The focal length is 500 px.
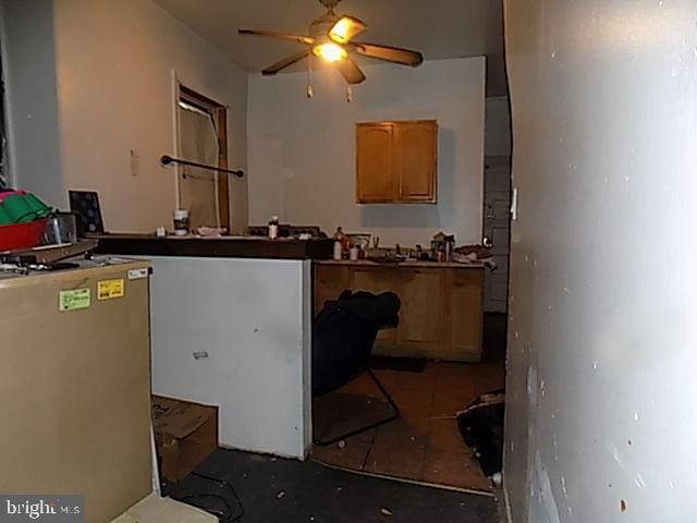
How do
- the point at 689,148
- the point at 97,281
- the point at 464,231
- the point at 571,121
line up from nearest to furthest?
1. the point at 689,148
2. the point at 571,121
3. the point at 97,281
4. the point at 464,231

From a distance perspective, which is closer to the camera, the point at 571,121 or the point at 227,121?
the point at 571,121

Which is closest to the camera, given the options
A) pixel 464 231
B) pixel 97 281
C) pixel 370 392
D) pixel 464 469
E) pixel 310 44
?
pixel 97 281

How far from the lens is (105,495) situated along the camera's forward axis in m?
1.39

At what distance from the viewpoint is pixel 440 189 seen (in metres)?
4.84

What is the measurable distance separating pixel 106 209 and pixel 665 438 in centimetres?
326

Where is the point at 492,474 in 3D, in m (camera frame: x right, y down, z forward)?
(0.71, 1.05, 2.45)

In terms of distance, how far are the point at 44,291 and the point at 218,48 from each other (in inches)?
152

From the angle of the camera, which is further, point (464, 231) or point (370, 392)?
point (464, 231)

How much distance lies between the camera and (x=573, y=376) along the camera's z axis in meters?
0.97

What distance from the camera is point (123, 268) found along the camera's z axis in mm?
1435

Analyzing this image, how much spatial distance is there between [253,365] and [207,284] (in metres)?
0.49

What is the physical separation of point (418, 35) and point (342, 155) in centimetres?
137

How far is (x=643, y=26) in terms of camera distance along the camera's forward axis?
0.64 meters

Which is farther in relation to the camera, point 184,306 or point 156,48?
point 156,48

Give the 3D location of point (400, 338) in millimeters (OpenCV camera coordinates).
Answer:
(469, 696, 4516)

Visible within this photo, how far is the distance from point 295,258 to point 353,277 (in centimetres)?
211

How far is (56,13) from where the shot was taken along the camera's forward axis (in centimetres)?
274

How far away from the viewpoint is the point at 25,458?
1155 millimetres

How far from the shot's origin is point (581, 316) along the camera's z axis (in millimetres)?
919

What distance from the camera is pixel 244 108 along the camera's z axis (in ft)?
17.1

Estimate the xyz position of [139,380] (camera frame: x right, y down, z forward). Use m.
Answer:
(-0.64, 0.37, 1.53)

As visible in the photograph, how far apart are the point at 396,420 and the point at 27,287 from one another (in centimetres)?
240
